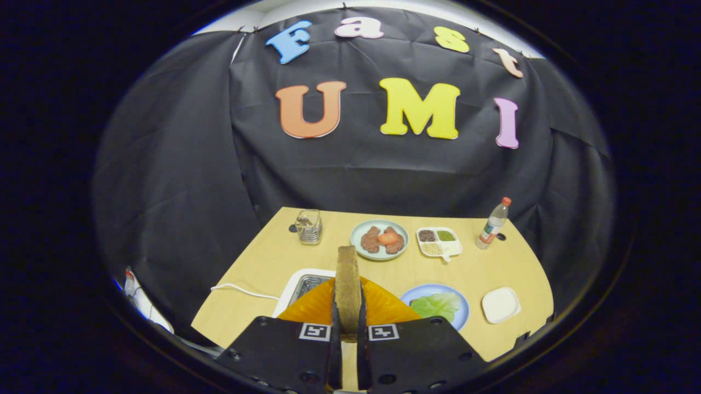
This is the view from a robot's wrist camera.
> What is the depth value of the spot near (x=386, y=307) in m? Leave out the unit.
0.085
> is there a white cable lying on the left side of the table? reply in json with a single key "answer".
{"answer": "yes"}
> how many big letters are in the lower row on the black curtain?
there are three letters in the lower row.
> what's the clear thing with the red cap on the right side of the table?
a plastic bottle
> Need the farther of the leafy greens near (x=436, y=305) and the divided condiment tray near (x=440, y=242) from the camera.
divided condiment tray
